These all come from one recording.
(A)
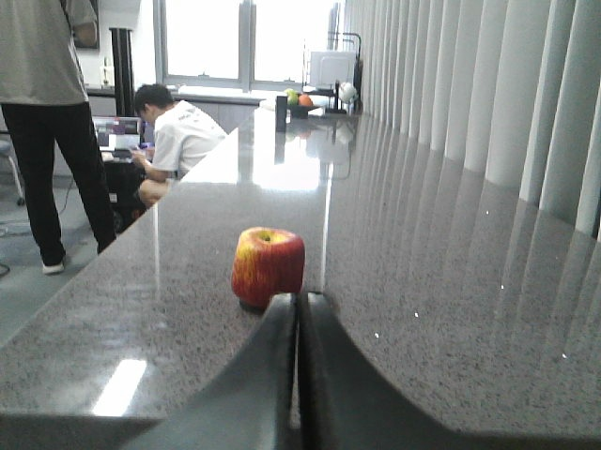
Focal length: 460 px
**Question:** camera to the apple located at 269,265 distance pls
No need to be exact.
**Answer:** Around 39 cm.

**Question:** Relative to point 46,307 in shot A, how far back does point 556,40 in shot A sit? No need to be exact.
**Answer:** Around 37 cm.

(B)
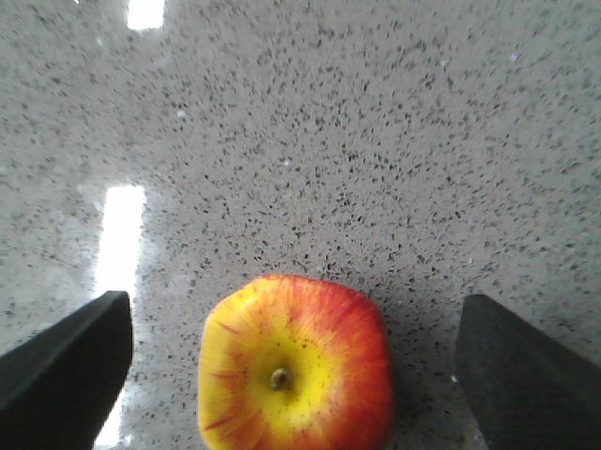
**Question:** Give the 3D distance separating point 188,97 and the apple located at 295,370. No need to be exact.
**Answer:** Around 16 cm.

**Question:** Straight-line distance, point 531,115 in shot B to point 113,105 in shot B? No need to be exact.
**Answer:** Around 21 cm.

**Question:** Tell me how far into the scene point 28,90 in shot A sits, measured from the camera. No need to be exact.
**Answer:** Around 215 cm.

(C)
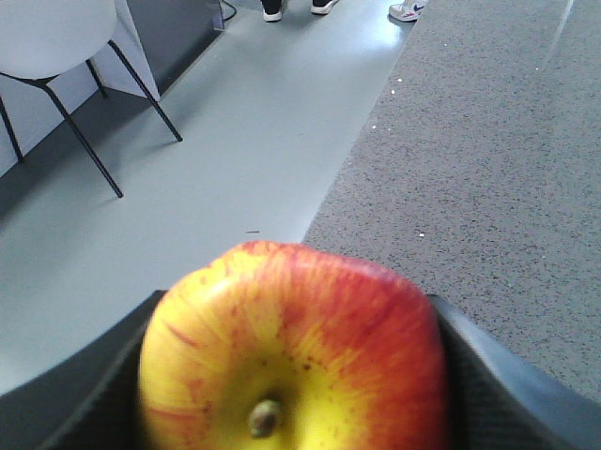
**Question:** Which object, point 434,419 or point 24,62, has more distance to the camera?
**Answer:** Point 24,62.

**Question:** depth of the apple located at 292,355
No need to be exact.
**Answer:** Around 9 cm.

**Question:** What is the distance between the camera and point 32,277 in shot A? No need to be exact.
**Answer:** Around 247 cm.

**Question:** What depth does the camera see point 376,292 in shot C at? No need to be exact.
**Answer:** Around 9 cm.

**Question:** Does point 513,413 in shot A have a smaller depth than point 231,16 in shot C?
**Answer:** Yes.

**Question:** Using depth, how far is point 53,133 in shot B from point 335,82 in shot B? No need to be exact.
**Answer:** Around 15 cm.

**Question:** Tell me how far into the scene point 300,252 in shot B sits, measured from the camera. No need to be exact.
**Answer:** Around 21 cm.

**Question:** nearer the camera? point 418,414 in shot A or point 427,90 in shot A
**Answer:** Point 418,414 in shot A.

